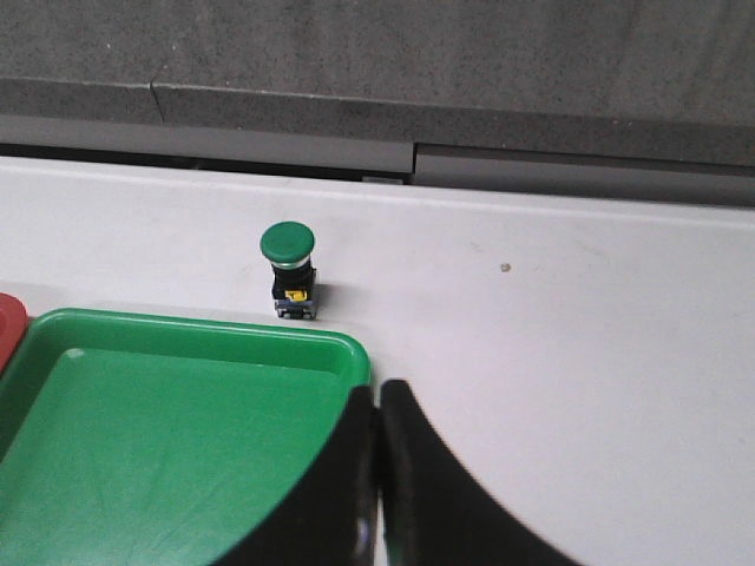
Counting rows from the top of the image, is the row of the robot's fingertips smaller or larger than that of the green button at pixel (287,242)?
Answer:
The row number is larger for the robot's fingertips.
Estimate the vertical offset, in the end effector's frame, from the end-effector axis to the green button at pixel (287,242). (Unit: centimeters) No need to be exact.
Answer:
The up/down move of the end effector in its own frame that lines it up with the green button at pixel (287,242) is 5 cm down.
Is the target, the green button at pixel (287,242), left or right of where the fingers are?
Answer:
Should be left.
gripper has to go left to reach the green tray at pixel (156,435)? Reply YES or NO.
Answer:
YES.
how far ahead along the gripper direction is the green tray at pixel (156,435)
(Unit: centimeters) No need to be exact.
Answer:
The green tray at pixel (156,435) is 23 cm ahead.
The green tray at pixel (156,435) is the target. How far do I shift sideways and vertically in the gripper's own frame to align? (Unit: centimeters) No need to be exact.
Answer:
In the gripper frame, pointing the fingers straight at the green tray at pixel (156,435) calls for a shift of 15 cm left and 17 cm down.
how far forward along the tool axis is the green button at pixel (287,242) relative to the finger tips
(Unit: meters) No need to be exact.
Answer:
I'd say 0.29 m.
